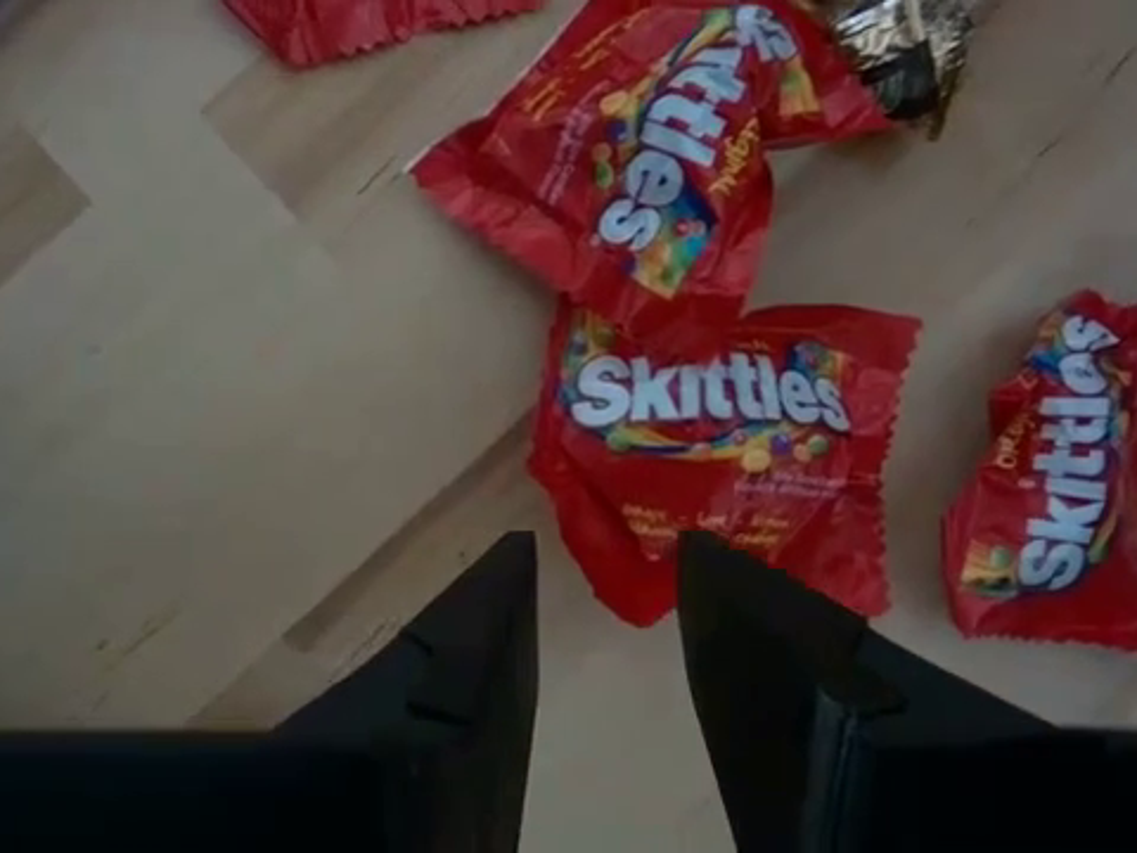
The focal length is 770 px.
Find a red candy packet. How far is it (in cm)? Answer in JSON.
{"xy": [1076, 517], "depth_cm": 14.9}
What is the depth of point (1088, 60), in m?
0.17
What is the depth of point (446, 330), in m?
0.16
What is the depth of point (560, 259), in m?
0.14
